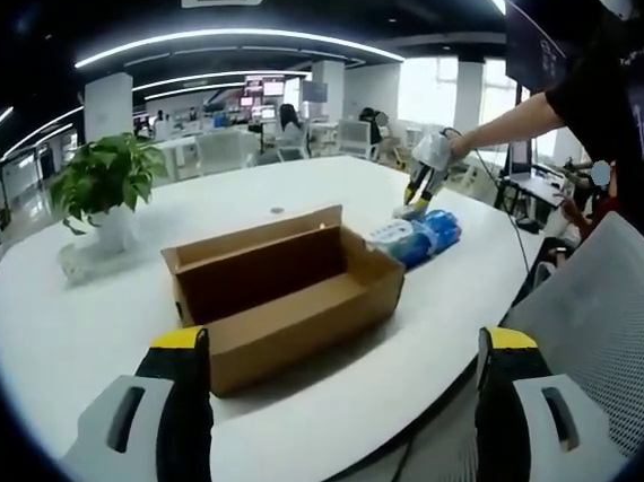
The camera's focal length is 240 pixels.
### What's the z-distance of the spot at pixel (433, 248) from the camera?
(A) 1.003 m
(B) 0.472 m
(B) 0.472 m

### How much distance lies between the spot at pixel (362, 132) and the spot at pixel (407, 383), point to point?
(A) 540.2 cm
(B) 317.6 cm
(B) 317.6 cm

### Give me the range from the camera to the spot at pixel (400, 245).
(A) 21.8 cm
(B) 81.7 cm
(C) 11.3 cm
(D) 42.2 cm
(D) 42.2 cm

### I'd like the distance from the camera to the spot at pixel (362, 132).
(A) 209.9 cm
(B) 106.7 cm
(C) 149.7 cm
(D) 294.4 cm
(D) 294.4 cm

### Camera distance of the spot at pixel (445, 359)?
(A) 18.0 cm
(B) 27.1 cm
(B) 27.1 cm

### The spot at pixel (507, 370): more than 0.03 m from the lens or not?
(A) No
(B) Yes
(B) Yes

